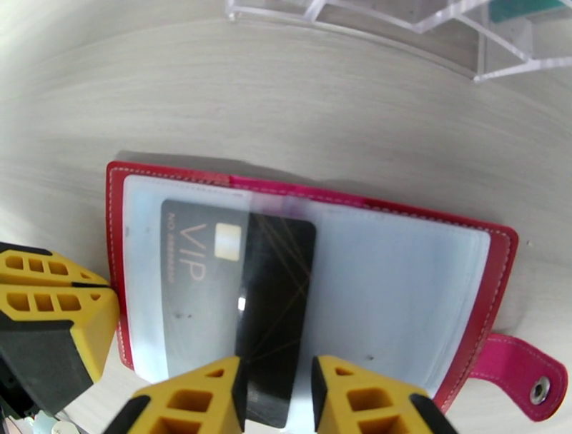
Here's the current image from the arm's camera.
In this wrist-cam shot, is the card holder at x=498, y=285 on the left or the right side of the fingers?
Relative to my fingers, the card holder at x=498, y=285 is on my right.
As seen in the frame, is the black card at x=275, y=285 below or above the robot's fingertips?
In the frame, the black card at x=275, y=285 is above the robot's fingertips.
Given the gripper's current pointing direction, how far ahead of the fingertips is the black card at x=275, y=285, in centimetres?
The gripper's remaining advance to be level with the black card at x=275, y=285 is 1.5 centimetres.
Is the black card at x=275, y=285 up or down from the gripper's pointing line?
For pointing at the black card at x=275, y=285, the required vertical shift in gripper coordinates is up.
